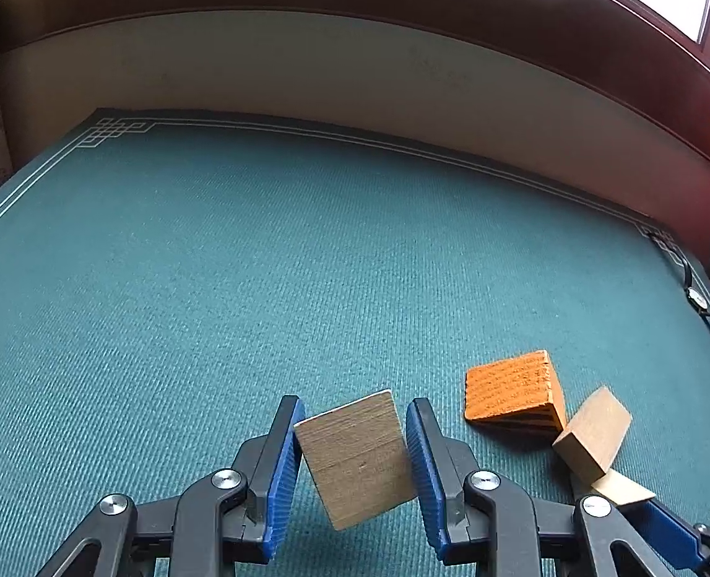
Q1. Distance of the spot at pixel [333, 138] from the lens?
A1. 33.9 centimetres

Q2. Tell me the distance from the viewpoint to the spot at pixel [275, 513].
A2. 7.0 centimetres

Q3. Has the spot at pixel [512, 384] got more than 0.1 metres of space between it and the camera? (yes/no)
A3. yes

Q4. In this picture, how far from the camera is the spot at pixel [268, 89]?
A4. 34.4 centimetres

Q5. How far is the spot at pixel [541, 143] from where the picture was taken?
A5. 36.0 centimetres

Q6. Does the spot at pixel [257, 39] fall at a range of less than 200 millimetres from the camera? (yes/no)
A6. no

